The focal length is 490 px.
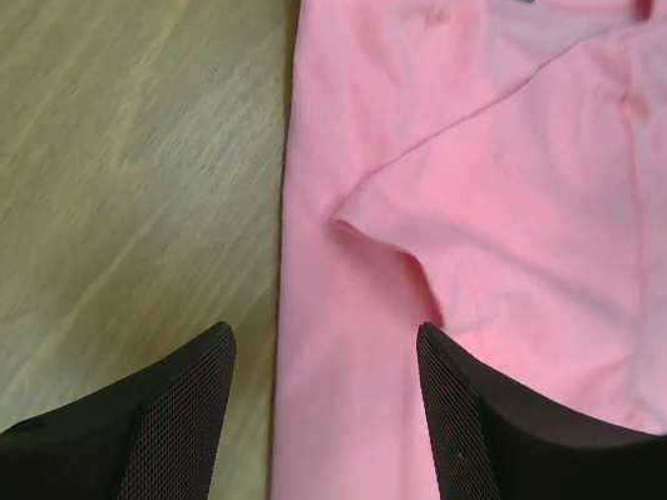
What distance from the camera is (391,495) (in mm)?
202

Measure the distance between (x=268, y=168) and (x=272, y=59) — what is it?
4.2cm

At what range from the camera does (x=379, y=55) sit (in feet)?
0.69

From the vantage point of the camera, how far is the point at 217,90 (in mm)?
183

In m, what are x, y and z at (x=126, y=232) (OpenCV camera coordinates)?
(-0.071, -0.006, 0.170)

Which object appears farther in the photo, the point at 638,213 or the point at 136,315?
the point at 638,213

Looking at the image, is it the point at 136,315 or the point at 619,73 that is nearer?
the point at 136,315

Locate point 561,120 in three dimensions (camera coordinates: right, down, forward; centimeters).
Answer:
(11.4, -6.4, 24.5)

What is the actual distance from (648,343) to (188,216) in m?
0.25

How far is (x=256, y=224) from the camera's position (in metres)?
0.19

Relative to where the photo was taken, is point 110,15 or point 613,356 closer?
point 110,15

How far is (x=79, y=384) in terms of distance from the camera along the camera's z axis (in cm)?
16.2

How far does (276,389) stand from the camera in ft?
0.61

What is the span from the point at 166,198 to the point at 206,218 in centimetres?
1.5

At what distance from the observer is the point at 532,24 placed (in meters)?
0.24

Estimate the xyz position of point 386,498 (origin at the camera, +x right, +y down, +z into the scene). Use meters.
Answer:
(0.022, 0.105, 0.201)

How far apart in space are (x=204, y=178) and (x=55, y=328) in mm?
71

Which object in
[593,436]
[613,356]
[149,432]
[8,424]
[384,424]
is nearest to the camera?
[593,436]

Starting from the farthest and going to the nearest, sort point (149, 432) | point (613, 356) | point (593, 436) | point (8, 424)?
point (613, 356) → point (8, 424) → point (149, 432) → point (593, 436)

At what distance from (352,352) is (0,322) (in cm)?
12.3

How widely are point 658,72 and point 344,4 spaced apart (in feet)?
0.60

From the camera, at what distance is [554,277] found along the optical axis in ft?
0.79

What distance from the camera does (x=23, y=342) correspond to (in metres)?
0.16
